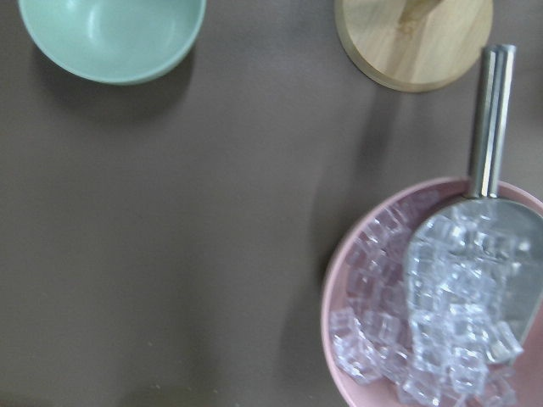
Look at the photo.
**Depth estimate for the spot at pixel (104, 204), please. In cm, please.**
34.4 centimetres

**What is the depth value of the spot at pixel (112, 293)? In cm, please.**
34.5 centimetres

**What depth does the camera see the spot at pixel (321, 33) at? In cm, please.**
36.2 centimetres

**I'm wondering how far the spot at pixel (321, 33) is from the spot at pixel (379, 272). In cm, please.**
22.2 centimetres

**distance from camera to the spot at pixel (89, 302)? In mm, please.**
343 millimetres

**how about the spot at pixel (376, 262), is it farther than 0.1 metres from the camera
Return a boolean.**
true

